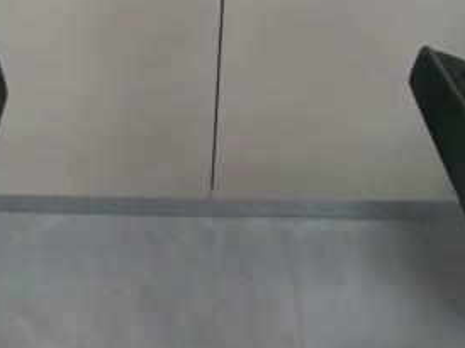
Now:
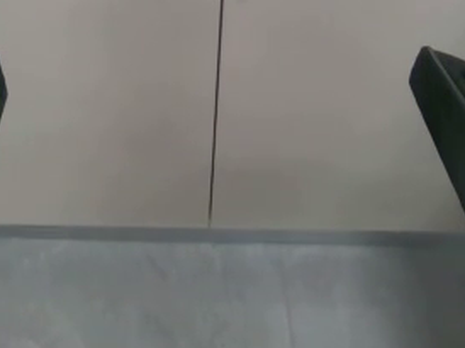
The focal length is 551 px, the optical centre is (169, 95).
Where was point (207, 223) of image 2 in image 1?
[209, 193]
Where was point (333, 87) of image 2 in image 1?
[345, 37]
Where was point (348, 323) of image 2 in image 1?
[358, 299]
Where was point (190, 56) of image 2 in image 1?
[192, 1]
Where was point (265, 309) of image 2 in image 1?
[270, 285]
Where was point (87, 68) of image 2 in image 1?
[81, 15]
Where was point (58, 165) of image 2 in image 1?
[50, 127]
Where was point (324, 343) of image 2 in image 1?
[333, 320]
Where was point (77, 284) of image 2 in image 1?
[71, 259]
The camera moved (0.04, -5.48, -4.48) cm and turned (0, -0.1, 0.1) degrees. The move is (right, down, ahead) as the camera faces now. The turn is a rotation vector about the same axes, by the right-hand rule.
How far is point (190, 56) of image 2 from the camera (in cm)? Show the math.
Match in image 1: (192, 1)
Lens distortion: small
Without the rotation = (192, 1) rotated by (0, 0.1, -0.1) degrees = (193, 1)
Shift in y = 1 − 56 = -55 px
Pixels from centre = 1 − 95 = -94 px
Depth = (focal length × move down − pixels from centre × move ahead) / shift = (551 × (-5.48) − (-94) × (-4.48)) / (-55) = (-3019.48 − 421.12) / (-55) = -3440.6 / (-55) = 62.6 cm
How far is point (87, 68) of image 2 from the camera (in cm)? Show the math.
Match in image 1: (81, 15)
Lens distortion: small
Without the rotation = (81, 15) rotated by (0, 0.1, -0.1) degrees = (82, 15)
Shift in y = 15 − 68 = -53 px
Pixels from centre = 15 − 95 = -80 px
Depth = (focal length × move down − pixels from centre × move ahead) / shift = (551 × (-5.48) − (-80) × (-4.48)) / (-53) = (-3019.48 − 358.4) / (-53) = -3377.88 / (-53) = 63.7 cm
